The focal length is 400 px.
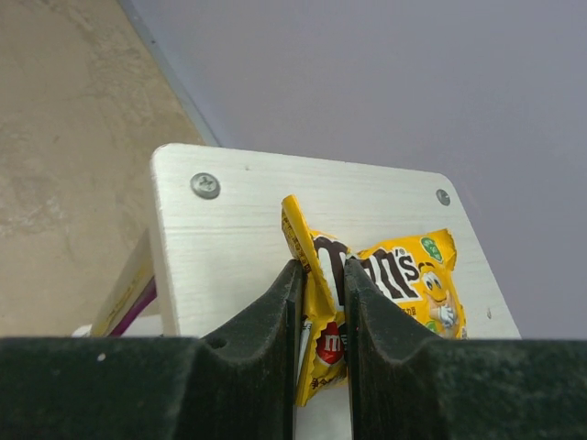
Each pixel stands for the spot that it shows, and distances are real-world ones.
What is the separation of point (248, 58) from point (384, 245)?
45.2 cm

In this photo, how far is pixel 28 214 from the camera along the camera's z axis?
459 millimetres

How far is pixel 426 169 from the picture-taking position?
1.399ft

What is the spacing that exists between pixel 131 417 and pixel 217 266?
0.388ft

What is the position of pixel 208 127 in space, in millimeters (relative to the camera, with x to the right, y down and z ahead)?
(-133, -146, 649)

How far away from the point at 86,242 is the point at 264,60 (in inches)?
12.49

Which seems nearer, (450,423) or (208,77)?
(450,423)

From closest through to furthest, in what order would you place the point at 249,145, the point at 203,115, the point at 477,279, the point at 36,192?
the point at 477,279 → the point at 36,192 → the point at 249,145 → the point at 203,115

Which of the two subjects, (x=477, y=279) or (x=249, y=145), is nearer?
(x=477, y=279)

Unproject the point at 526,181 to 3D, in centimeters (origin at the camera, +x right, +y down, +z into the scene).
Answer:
(22.2, -3.7, 36.0)

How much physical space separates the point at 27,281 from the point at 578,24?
56.2 centimetres

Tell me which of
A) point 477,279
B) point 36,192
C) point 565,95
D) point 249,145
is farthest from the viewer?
point 249,145

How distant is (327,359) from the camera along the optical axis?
13.0 cm

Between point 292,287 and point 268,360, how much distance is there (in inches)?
2.02

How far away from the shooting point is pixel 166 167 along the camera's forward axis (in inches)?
6.22

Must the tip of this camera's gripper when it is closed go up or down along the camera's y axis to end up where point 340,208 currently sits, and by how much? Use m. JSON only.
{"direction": "up", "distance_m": 0.023}

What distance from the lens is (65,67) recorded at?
0.567m

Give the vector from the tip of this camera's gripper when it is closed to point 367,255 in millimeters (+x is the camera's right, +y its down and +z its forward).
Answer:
(22, -2, 31)

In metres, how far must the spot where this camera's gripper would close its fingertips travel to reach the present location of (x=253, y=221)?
0.037

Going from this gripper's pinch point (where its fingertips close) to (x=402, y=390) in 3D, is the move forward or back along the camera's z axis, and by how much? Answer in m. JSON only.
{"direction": "back", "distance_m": 0.102}

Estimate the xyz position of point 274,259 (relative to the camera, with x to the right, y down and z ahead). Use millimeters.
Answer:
(-7, 16, 162)

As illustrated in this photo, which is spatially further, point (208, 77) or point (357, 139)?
point (208, 77)

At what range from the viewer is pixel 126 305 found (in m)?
0.254

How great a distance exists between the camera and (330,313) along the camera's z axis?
0.428ft

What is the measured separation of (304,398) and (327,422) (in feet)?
0.073

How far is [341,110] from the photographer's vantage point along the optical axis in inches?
18.88

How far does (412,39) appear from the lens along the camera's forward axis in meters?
0.398
